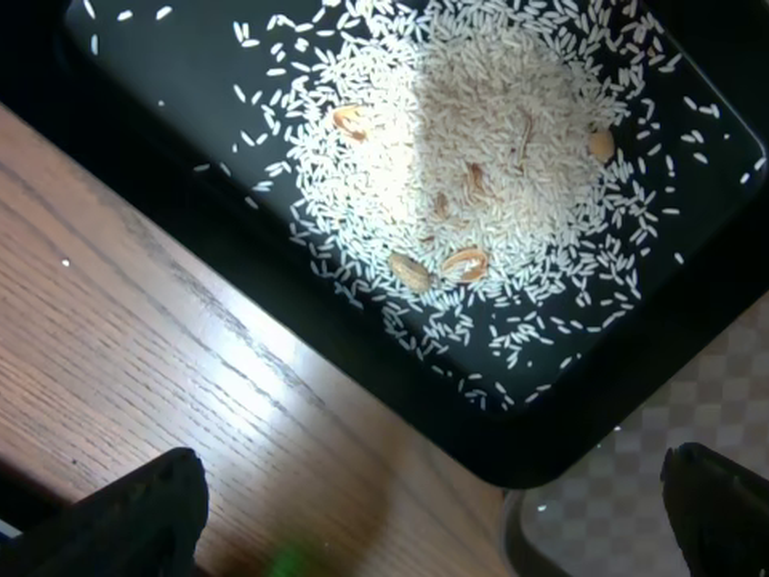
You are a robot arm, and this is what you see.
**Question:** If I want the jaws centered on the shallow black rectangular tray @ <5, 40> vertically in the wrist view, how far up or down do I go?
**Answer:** up by 7.1cm

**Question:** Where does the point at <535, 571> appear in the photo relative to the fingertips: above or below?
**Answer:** below

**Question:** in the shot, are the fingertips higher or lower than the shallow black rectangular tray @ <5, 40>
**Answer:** lower

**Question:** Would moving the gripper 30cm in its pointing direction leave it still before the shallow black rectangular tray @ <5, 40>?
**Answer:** no

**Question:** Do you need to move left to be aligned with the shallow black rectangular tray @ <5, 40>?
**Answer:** yes

